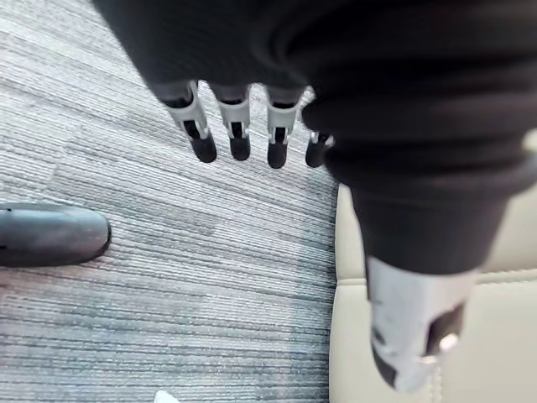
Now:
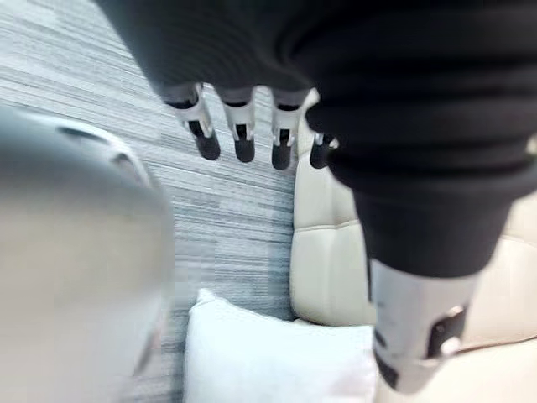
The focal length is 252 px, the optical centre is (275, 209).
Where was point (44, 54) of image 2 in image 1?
out of view
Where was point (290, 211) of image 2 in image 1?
[329, 249]
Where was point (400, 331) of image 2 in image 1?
on the gripper
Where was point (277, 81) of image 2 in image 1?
on the gripper
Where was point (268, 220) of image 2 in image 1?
[293, 262]
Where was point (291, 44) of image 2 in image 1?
on the gripper
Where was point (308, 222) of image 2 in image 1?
hidden
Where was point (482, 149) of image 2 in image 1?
on the gripper
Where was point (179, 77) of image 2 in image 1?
on the gripper
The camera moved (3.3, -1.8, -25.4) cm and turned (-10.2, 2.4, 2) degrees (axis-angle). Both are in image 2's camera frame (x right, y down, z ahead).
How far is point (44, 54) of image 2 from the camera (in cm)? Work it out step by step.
Match in image 1: out of view, so can't triangulate
Estimated depth ≈ 45.5 cm
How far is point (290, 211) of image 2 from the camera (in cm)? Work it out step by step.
Match in image 1: (329, 249)
Lens distortion: small
With the camera's turn undone = (329, 249) rotated by (10.2, -2.4, -2) degrees = (318, 202)
Disparity in x = 318 - 290 = 28 px
Pixels from centre = 318 - 275 = 43 px
Depth = (focal length · move right - pixels from centre · move ahead) / disparity = (252 · 3.3 - 43 · (-25.4)) / 28 = (831.6 - (-1092.2)) / 28 = 1923.8 / 28 = 68.7 cm
